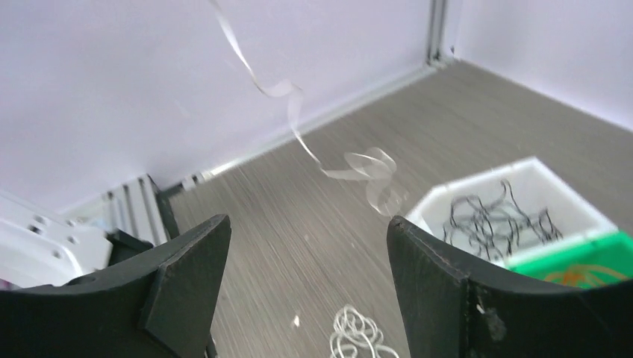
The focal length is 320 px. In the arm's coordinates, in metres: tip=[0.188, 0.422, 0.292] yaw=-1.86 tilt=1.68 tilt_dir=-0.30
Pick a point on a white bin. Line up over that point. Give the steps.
White bin: pixel (541, 190)
Spot straight below the gripper: below the image
Offset right in the image: about 0.255 m
Offset up in the image: about 0.181 m
Image right, in the arm's axes = (cos(yaw), sin(yaw)) = (cos(-1.86), sin(-1.86)) = (-0.285, -0.958)
Image up, in the arm's axes = (-sin(yaw), cos(yaw)) = (0.958, -0.285)
Move = offset right * image right + offset up * image up = 0.255 * (-0.285, -0.958) + 0.181 * (0.958, -0.285) = (0.101, -0.296) m
Goal = tip + move = (0.188, 0.422) + (0.101, -0.296) = (0.289, 0.126) m
Distance to move = sqrt(0.101^2 + (-0.296)^2) = 0.313 m
Lined up before moving (within 0.02 m)? 0.313 >= 0.02, so no
